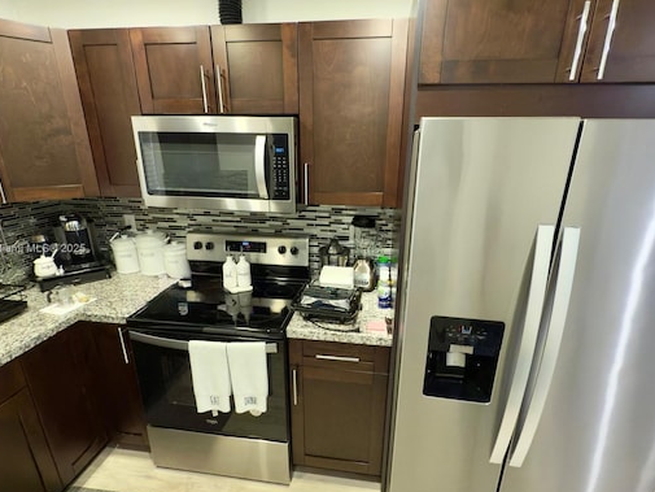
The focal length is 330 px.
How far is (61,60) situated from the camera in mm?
1597

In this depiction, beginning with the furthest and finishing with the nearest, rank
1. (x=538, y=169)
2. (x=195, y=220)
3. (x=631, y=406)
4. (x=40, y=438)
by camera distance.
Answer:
(x=195, y=220) > (x=40, y=438) > (x=631, y=406) > (x=538, y=169)

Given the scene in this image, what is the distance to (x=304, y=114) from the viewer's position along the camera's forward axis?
5.01 ft

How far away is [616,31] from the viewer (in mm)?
1060

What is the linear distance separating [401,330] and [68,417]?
5.43ft

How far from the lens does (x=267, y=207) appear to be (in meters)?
1.58

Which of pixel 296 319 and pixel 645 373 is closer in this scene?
pixel 645 373

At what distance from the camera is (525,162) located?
92 centimetres

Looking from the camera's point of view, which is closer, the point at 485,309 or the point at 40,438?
the point at 485,309

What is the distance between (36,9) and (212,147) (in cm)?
144

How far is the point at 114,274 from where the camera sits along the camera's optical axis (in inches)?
80.0

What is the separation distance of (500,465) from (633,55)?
1.49 meters

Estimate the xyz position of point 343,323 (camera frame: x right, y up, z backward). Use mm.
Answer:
(72, -352, -1492)

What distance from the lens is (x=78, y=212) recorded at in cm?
222

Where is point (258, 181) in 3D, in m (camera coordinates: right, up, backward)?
(-0.31, 0.29, -1.50)

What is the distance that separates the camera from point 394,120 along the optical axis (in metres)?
1.47

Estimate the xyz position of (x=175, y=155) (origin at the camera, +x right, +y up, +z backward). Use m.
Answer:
(-0.72, 0.43, -1.60)

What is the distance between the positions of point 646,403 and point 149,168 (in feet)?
7.20

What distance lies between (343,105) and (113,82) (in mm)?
1115

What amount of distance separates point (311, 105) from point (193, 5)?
955 millimetres

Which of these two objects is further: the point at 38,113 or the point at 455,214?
the point at 38,113

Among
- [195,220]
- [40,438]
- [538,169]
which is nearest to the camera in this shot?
[538,169]

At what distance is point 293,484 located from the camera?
1739 millimetres
